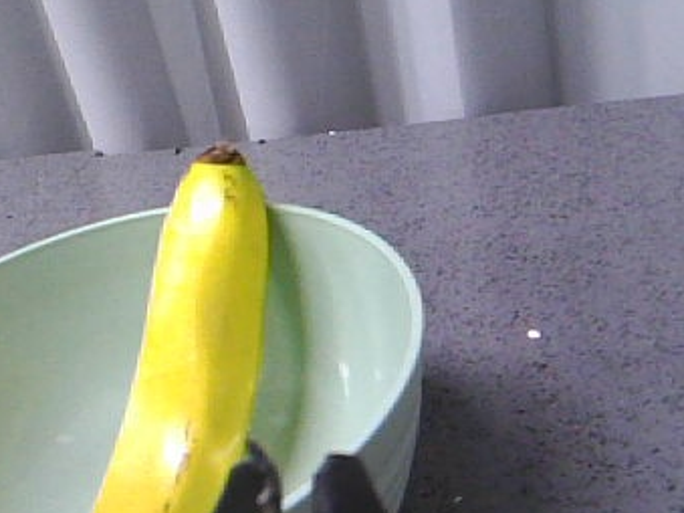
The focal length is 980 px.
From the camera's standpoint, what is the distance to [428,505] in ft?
1.160

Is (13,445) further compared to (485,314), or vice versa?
(485,314)

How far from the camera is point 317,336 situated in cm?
36.0

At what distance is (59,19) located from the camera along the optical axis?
2.276ft

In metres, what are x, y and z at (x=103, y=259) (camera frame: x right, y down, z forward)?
(-0.093, 0.001, 0.382)

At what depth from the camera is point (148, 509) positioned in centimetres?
31.4

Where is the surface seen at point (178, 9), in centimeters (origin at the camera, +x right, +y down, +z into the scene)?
(-11.4, -17.2, 68.5)

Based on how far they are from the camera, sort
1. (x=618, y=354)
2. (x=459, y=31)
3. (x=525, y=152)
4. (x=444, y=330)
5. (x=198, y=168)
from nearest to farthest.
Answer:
(x=198, y=168) < (x=618, y=354) < (x=444, y=330) < (x=525, y=152) < (x=459, y=31)

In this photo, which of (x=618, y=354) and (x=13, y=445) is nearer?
(x=13, y=445)

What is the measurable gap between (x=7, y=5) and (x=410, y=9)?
29.7 cm

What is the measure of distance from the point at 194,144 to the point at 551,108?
0.264m

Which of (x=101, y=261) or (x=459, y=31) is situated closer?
(x=101, y=261)

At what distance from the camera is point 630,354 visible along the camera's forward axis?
40.9cm

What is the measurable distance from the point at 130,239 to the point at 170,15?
0.352 m

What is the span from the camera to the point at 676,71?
0.629 metres

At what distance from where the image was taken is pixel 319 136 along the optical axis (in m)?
0.681

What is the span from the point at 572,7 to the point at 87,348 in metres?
0.395

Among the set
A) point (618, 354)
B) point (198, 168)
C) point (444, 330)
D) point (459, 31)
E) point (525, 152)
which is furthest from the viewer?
point (459, 31)

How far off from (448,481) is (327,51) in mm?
389

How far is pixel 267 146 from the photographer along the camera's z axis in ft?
2.231

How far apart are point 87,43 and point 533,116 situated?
31.5 cm

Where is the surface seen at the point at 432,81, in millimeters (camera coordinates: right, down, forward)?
(60, -116, 666)

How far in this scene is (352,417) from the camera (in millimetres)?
343
